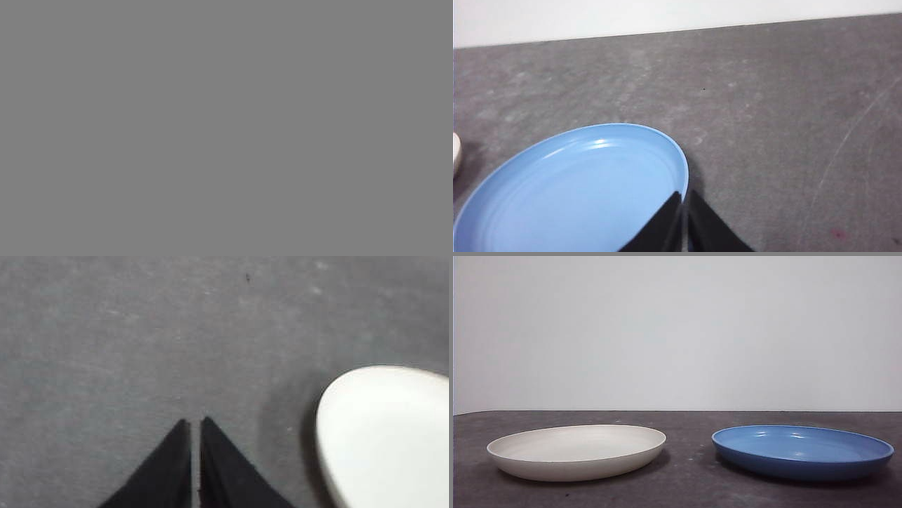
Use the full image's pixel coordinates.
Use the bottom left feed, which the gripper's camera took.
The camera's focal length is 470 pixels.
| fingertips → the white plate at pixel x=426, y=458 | 26 cm |
